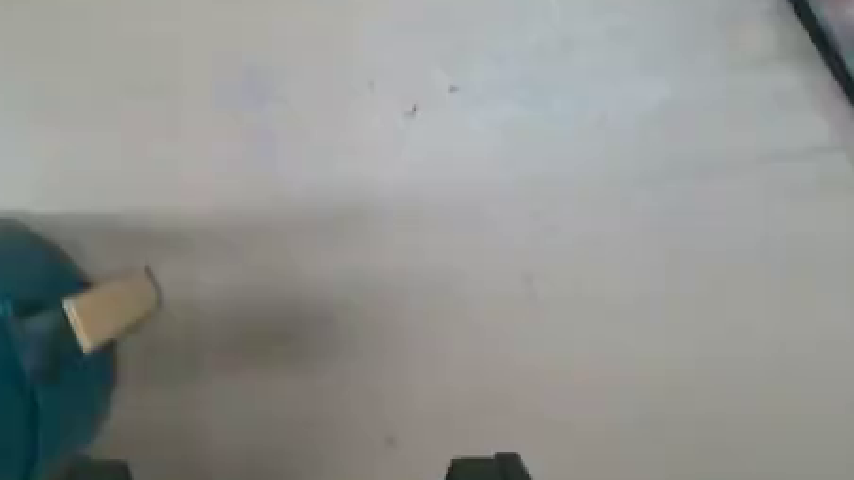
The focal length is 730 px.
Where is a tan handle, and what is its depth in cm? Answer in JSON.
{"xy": [108, 308], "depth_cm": 49.9}
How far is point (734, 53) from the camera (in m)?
0.539
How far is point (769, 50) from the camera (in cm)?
53.7
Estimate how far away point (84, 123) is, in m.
0.569
